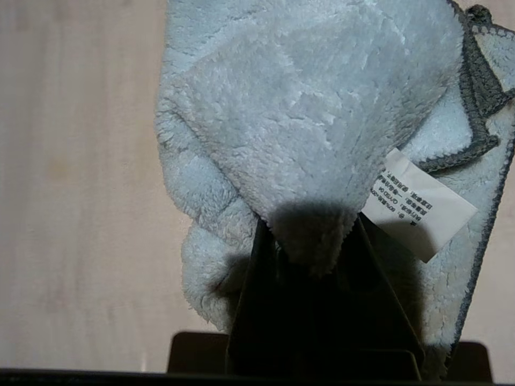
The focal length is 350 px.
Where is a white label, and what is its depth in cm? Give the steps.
Position in the image: (414, 208)
Edge pixels: (392, 237), (435, 179)
Size in the image = sqrt((435 - 392)^2 + (237 - 179)^2) = 72 px
True size: about 2.3 cm
Distance from the camera = focal length * true size / size in the image = 350 * 2.3 / 72 = 11.2 cm
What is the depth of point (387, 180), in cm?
11.6
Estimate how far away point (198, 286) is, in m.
0.124
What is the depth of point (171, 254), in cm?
13.3
